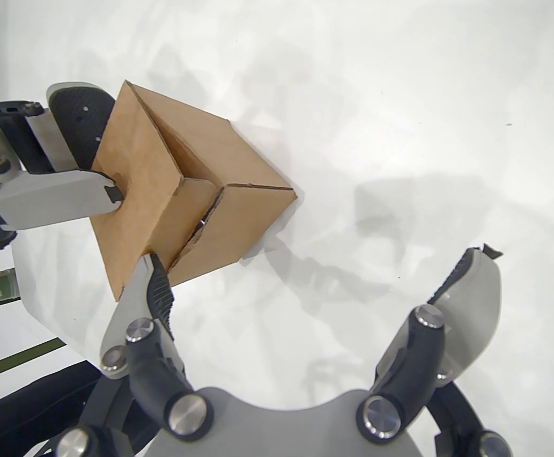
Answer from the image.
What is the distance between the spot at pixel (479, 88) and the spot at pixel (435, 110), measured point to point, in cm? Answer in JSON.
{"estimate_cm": 2.4}
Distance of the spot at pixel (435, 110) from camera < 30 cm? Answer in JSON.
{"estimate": true}
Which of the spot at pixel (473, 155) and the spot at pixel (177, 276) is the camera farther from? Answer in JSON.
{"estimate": "spot at pixel (177, 276)"}
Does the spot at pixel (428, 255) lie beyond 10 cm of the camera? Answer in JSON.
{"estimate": true}
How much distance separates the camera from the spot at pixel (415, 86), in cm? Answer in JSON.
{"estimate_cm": 14.2}
